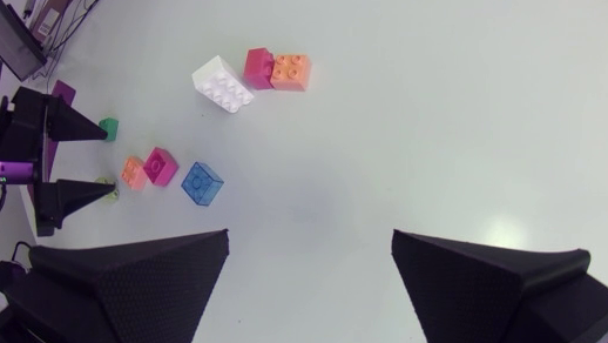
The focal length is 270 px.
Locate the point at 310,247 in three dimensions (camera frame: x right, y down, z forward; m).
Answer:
(0.005, 0.065, 0.225)

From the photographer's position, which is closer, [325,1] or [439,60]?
[439,60]

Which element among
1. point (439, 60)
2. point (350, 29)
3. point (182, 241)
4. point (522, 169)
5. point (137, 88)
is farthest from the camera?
point (137, 88)

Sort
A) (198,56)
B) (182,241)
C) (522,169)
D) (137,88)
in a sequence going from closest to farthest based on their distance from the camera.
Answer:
(182,241), (522,169), (198,56), (137,88)

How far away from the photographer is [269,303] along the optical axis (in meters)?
0.227

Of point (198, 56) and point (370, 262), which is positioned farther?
point (198, 56)

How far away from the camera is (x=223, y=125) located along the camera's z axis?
271mm

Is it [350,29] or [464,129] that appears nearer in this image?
[464,129]

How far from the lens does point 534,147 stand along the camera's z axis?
0.584ft

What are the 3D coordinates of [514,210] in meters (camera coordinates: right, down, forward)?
(0.182, 0.035, 0.177)

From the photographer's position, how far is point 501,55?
7.78 inches

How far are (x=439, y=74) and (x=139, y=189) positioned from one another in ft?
1.194

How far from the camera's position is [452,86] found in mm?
210

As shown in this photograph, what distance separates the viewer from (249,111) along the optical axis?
26.5 centimetres

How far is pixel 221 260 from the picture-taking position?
10.8 cm

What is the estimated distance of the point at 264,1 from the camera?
0.289 metres

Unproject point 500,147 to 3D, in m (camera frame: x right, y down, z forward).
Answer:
(0.173, -0.021, 0.189)

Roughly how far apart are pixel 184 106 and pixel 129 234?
182mm

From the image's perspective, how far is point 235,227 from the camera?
0.248 meters

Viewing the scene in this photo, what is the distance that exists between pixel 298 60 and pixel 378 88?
0.258 ft

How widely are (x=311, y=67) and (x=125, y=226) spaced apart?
30.9 centimetres

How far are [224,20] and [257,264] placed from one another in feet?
0.983

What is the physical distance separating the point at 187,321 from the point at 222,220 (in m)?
0.182
